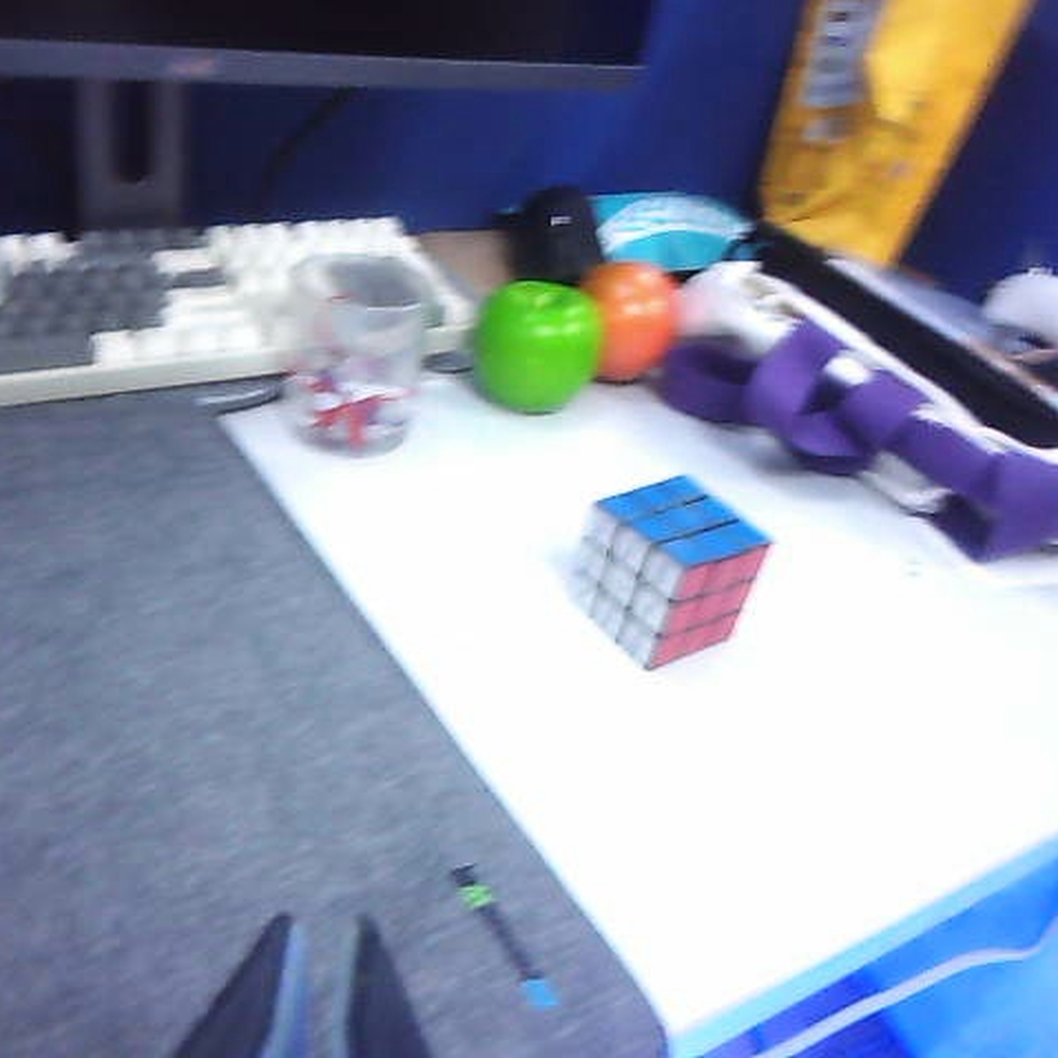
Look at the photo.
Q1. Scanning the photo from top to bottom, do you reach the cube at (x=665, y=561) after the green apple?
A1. Yes.

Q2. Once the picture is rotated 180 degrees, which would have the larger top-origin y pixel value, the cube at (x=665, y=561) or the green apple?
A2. The green apple.

